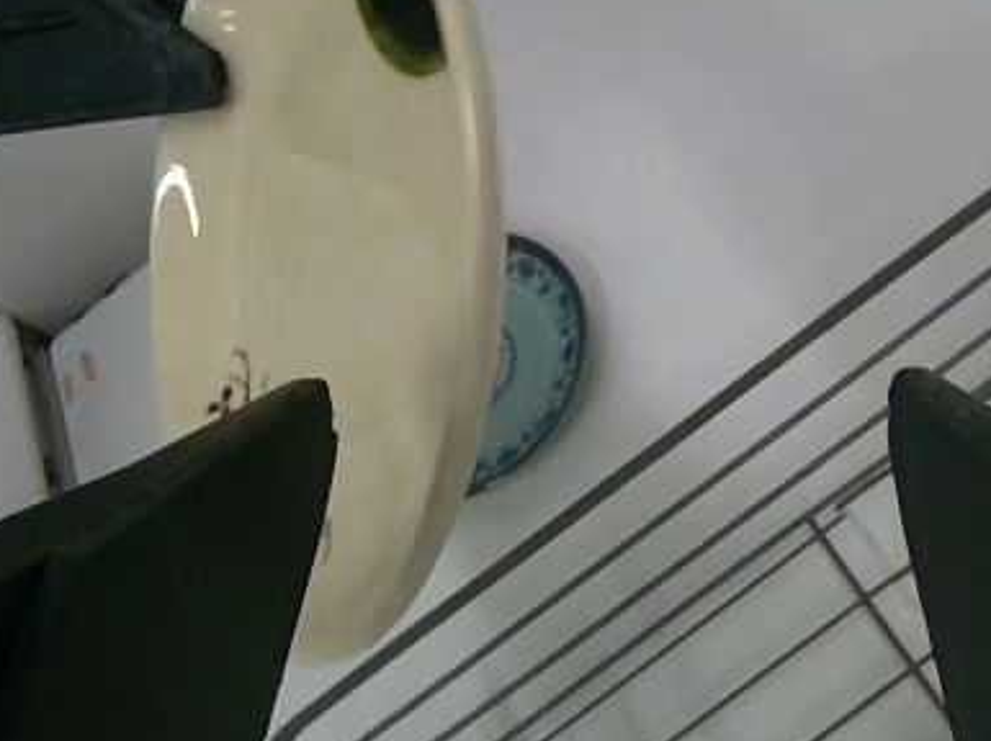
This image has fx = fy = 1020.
**Would the tool's pointing direction hit within 3 cm of the cream plate @ (328, 219)? Reply YES or NO.**
NO

**How far in front of the end effector tip, along its axis, is the cream plate @ (328, 219)?**
~5.4 cm

**From fingertips to the blue-patterned plate @ (546, 328), what's the distance?**
~38.2 cm

**left or right for the dish rack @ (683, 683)**
right

